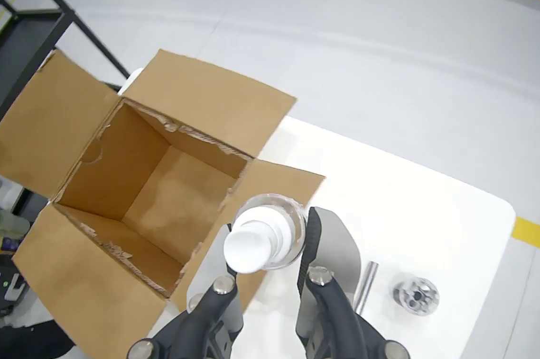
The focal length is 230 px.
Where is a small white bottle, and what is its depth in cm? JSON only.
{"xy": [279, 215], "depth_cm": 10.2}
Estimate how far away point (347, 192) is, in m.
0.46
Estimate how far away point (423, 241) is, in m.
0.41
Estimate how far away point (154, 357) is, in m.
0.07
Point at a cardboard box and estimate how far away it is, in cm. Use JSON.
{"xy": [143, 175], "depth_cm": 52.9}
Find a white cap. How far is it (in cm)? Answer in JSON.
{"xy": [258, 241], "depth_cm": 8.6}
